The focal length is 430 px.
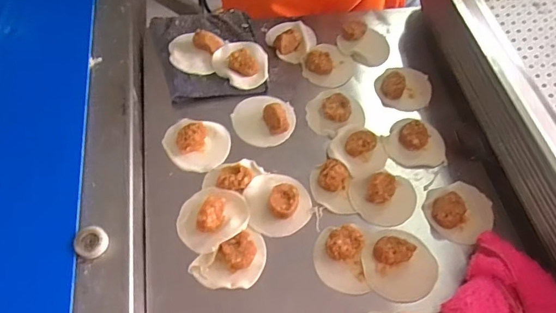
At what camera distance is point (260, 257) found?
48.6cm

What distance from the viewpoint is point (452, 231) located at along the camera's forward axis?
51.6cm

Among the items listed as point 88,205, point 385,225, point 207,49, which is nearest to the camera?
point 88,205

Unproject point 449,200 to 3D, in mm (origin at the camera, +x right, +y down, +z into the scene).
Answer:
(210, 54, 525)

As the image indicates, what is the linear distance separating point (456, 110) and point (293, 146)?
0.27 m

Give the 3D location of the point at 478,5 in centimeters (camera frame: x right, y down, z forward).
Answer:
(29.4, -22.1, 62.8)

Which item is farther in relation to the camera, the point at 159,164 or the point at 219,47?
the point at 219,47

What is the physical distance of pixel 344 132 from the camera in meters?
0.58

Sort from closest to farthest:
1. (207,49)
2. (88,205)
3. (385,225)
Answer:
(88,205), (385,225), (207,49)

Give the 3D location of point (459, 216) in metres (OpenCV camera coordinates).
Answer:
(0.215, 0.071, 0.510)

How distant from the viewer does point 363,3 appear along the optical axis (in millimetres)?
859

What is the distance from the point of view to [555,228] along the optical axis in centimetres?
46.8

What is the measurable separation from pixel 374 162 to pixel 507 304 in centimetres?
21.8

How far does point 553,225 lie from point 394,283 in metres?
0.18

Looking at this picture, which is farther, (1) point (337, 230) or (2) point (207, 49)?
(2) point (207, 49)

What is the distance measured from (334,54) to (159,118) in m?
0.28

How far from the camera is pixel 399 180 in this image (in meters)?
0.56

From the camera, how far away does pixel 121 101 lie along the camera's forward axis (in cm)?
53.8

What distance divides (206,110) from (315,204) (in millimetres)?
200

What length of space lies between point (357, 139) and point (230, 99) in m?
0.18

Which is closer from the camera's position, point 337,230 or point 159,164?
point 337,230

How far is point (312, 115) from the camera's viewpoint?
60.1cm

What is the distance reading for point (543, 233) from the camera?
485mm
